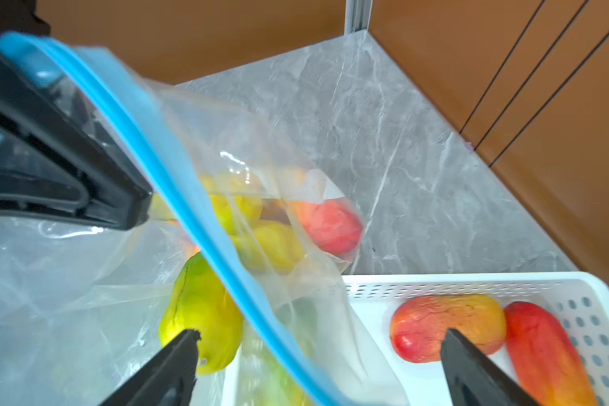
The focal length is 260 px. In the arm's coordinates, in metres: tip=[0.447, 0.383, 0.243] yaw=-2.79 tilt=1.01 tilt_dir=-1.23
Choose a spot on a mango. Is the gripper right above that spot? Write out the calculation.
Mango: pixel (425, 317)
Going straight down, the gripper lands at: (318, 358)
Gap right in the image: about 0.107 m
Gap up in the image: about 0.033 m
Image right, in the arm's axes = (cos(yaw), sin(yaw)) = (cos(-2.79), sin(-2.79)) = (-0.939, -0.344)
Image up, in the arm's axes = (-sin(yaw), cos(yaw)) = (0.344, -0.939)
Move = gap right * image right + gap up * image up = 0.107 * (-0.939, -0.344) + 0.033 * (0.344, -0.939) = (-0.089, -0.068) m
Goal = tip + move = (0.447, 0.383) + (-0.089, -0.068) = (0.358, 0.315) m
Distance to move = sqrt((-0.089)^2 + (-0.068)^2) = 0.112 m
Lined up (within 0.02 m)? 0.112 >= 0.02, so no
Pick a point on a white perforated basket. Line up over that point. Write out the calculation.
White perforated basket: pixel (574, 295)
Going straight down, the gripper lands at: (318, 358)
Gap right in the image: about 0.250 m
Gap up in the image: about 0.050 m
Image right, in the arm's axes = (cos(yaw), sin(yaw)) = (cos(-2.79), sin(-2.79)) = (-0.939, -0.344)
Image up, in the arm's axes = (-sin(yaw), cos(yaw)) = (0.344, -0.939)
Move = gap right * image right + gap up * image up = 0.250 * (-0.939, -0.344) + 0.050 * (0.344, -0.939) = (-0.218, -0.133) m
Goal = tip + move = (0.447, 0.383) + (-0.218, -0.133) = (0.229, 0.250) m
Distance to move = sqrt((-0.218)^2 + (-0.133)^2) = 0.255 m
Already lined up (within 0.02 m)? 0.255 >= 0.02, so no
